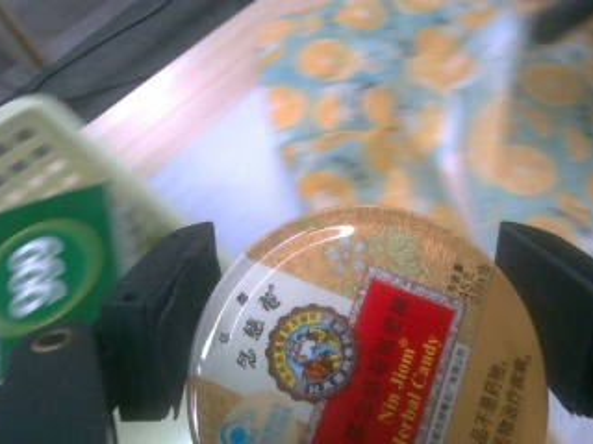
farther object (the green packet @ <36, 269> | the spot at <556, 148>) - the spot at <556, 148>
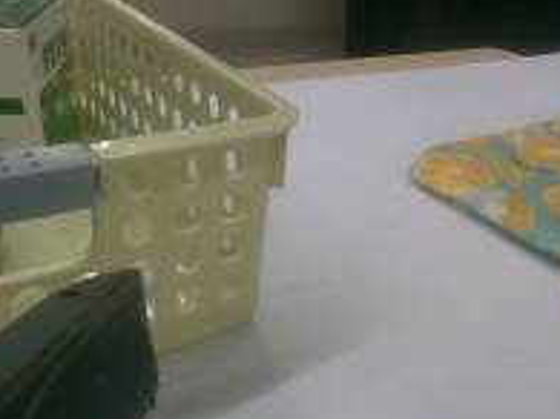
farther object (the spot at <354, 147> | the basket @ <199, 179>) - the spot at <354, 147>
